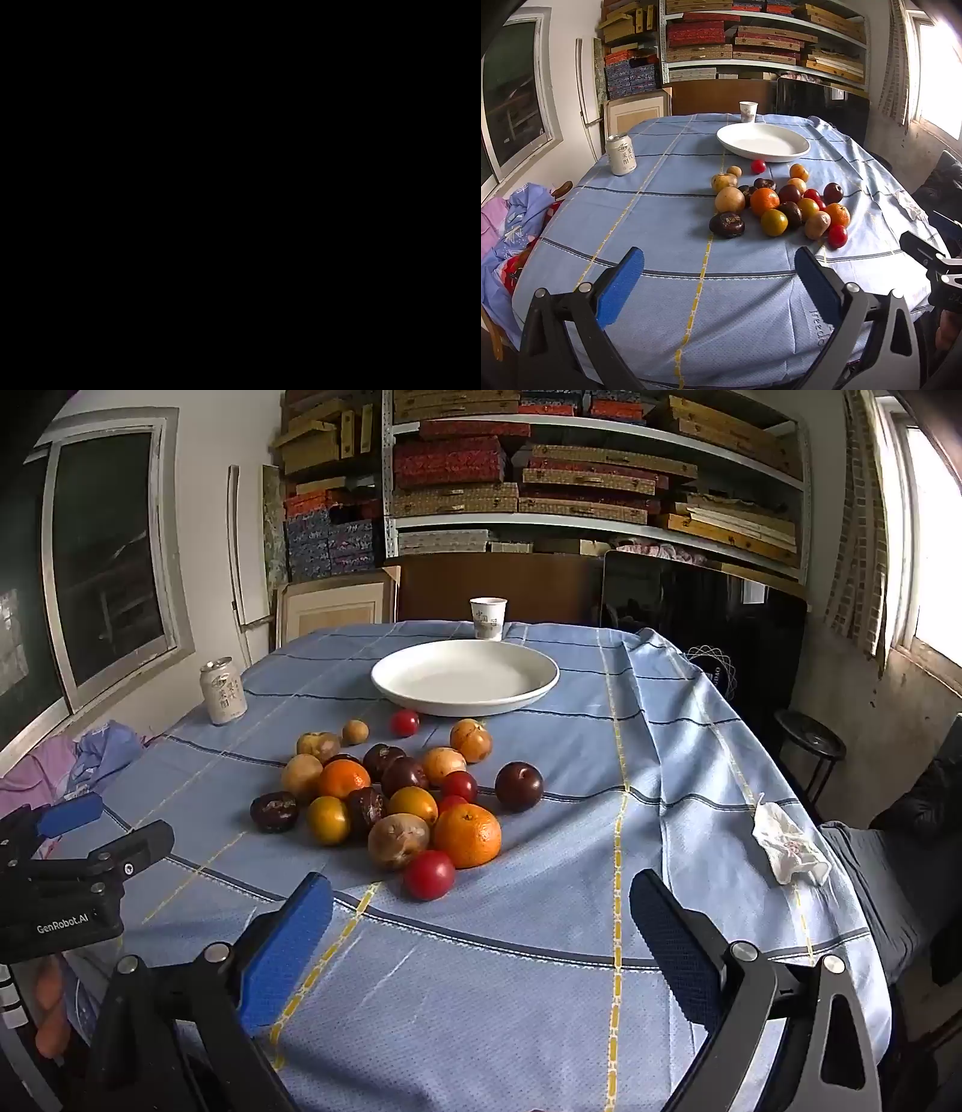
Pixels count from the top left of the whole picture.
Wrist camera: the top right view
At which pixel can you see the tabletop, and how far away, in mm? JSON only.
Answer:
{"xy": [667, 210], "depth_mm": 299}

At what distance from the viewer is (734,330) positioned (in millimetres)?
136

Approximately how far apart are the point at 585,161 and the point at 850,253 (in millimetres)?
1733

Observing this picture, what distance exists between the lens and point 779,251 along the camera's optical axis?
0.725ft

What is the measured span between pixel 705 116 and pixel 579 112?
1.175 meters

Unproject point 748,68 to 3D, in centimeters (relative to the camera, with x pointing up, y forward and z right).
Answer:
(113.2, 131.2, 25.6)

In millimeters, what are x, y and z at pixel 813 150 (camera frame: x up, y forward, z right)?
(146, 503, 291)

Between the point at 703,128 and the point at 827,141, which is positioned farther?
the point at 703,128

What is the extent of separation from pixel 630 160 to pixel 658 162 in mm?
75

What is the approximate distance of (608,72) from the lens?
1.213 m

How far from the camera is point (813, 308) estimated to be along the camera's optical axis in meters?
0.145

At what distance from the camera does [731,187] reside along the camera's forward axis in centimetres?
28.8

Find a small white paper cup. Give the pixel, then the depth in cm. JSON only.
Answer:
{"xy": [748, 112], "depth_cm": 65.6}

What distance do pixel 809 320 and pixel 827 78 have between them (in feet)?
6.171

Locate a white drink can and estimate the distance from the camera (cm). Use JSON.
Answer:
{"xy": [620, 154], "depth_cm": 36.3}

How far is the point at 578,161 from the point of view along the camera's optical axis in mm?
1170

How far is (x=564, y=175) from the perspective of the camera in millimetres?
1027

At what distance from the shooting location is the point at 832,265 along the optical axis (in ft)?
0.614

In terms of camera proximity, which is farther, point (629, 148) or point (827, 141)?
point (827, 141)

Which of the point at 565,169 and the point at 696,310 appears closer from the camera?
the point at 696,310
